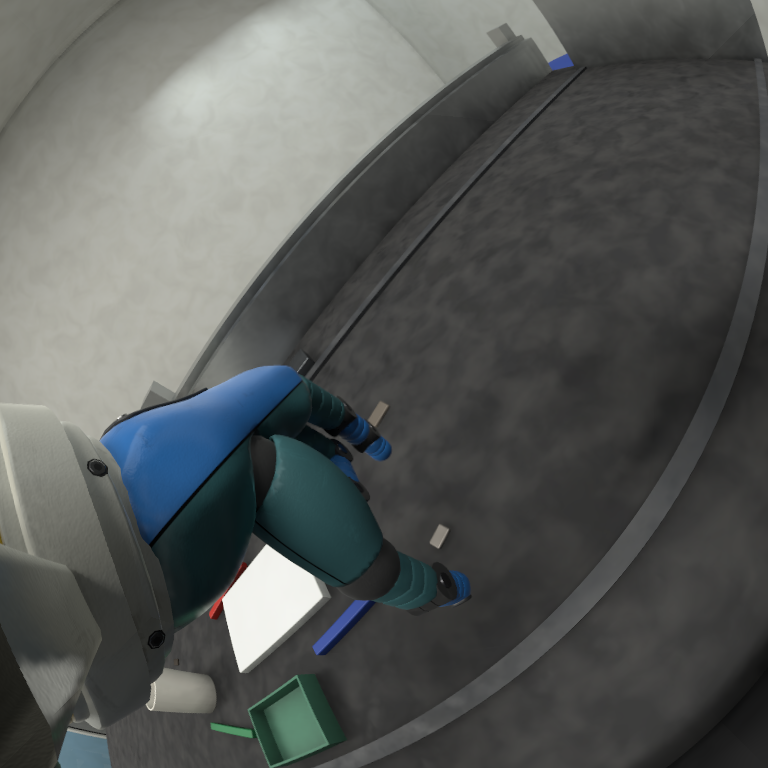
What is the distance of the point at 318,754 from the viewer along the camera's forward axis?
8.57 inches

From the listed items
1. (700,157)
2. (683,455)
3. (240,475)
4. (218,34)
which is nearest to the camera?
(240,475)

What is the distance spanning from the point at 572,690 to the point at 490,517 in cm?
16.9

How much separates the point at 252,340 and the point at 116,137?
15.364 ft

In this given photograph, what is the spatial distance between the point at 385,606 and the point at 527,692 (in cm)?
16.4

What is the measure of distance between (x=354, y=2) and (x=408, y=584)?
6.532 meters

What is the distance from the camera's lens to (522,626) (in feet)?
0.675

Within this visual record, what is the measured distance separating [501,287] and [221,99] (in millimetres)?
4934

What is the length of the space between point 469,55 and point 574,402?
5734mm

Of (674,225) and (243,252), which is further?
(243,252)

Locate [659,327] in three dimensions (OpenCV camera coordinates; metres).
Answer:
(0.253, -0.052, 0.242)

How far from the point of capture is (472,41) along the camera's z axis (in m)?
2.974

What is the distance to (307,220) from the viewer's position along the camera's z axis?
2.212 feet

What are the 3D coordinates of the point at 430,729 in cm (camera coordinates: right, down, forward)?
(3.9, 29.0, 18.3)

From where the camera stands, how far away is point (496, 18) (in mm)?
2386

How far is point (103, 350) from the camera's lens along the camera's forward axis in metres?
3.593

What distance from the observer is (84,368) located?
3.516m

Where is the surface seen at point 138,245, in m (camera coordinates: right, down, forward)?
(-3.120, -1.760, 3.357)

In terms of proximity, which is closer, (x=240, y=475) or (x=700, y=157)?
(x=240, y=475)

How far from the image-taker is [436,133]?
2.225 ft

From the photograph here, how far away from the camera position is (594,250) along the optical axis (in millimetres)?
332

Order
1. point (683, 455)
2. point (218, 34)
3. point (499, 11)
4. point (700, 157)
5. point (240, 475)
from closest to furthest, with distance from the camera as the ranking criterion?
1. point (240, 475)
2. point (683, 455)
3. point (700, 157)
4. point (499, 11)
5. point (218, 34)

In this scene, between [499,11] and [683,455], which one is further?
[499,11]
